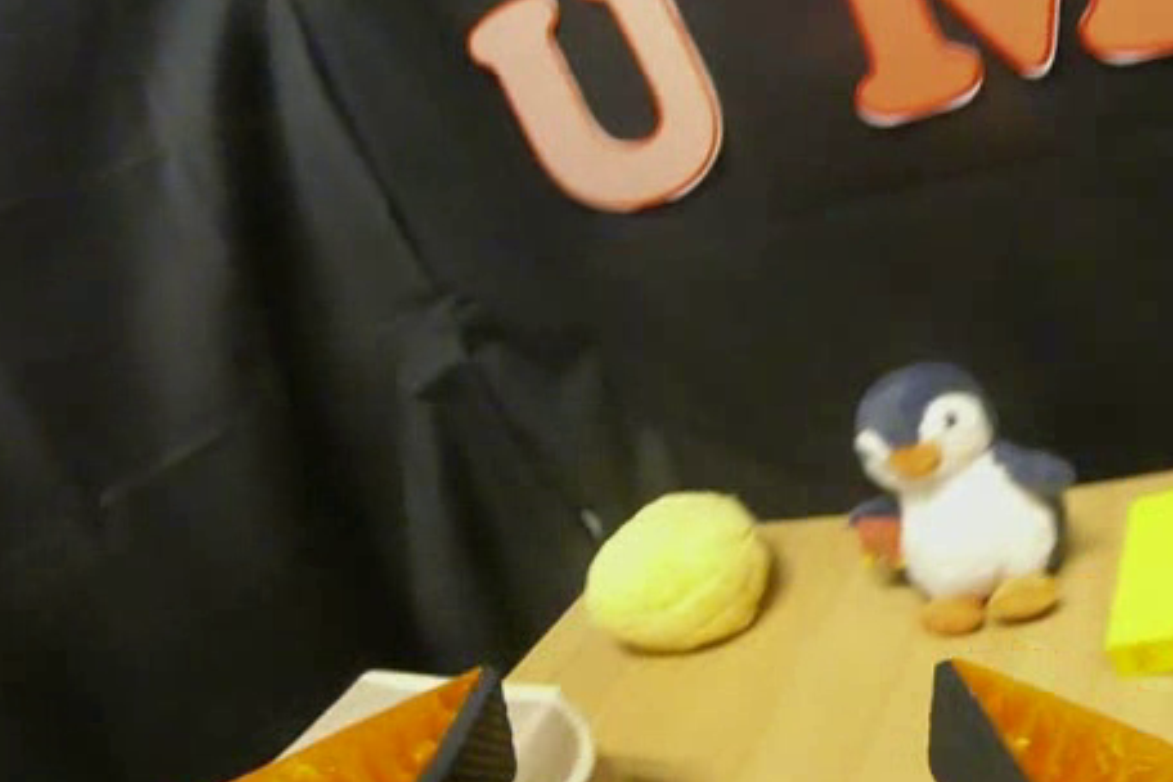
Operator: I'm about to grab the yellow round plush at pixel 677,567. How wide is it? Give it in m.
Robot: about 0.160 meters
Operator: What's the camera depth reading for the plush penguin at pixel 976,484? Give it in m.
Robot: about 0.614 meters
Operator: Find the depth of the yellow round plush at pixel 677,567. Give it in m.
Robot: about 0.705 meters
